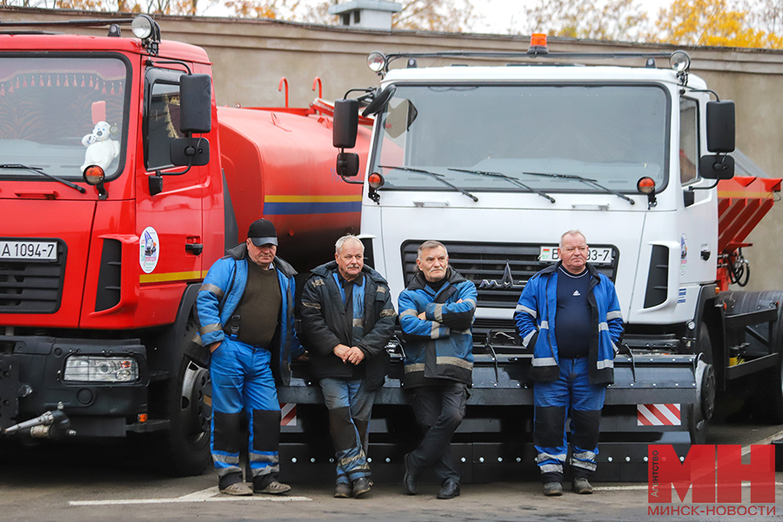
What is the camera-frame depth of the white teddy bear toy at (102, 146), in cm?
1169.5
